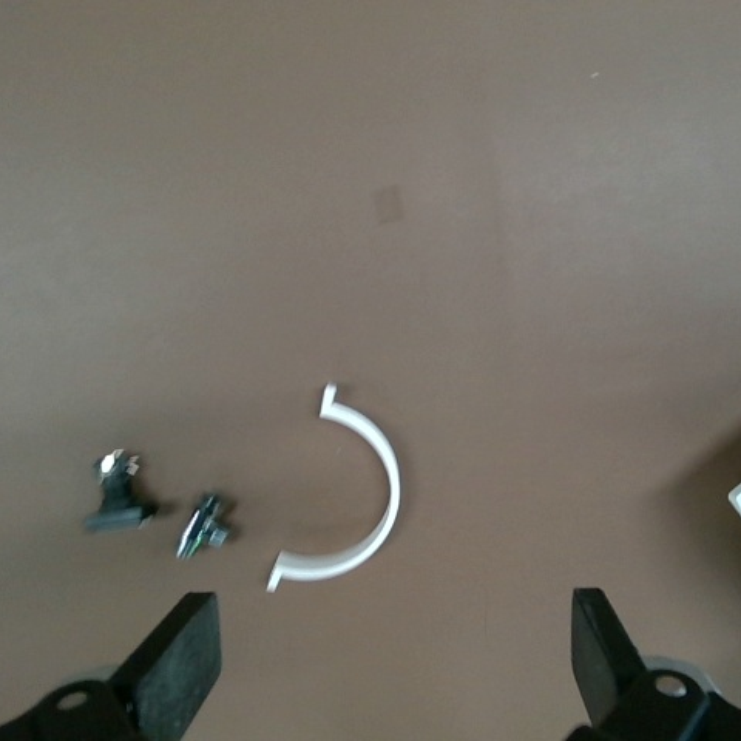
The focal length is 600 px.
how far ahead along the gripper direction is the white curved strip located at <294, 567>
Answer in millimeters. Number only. 375
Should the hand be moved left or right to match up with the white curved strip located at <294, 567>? left
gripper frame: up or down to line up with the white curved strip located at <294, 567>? down
